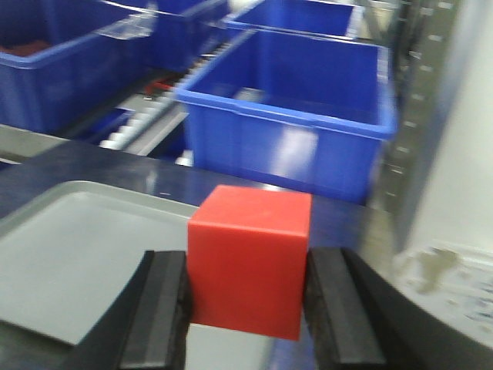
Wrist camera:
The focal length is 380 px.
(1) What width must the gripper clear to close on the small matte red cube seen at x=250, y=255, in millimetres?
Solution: About 34 millimetres
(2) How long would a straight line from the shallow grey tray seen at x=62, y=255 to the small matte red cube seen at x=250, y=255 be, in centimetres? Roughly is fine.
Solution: About 42 centimetres
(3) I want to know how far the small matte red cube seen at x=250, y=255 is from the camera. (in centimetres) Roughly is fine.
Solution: About 11 centimetres
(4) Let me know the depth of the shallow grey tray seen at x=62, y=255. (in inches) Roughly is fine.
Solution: About 18 inches
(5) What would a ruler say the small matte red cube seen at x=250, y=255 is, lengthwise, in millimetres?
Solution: About 49 millimetres
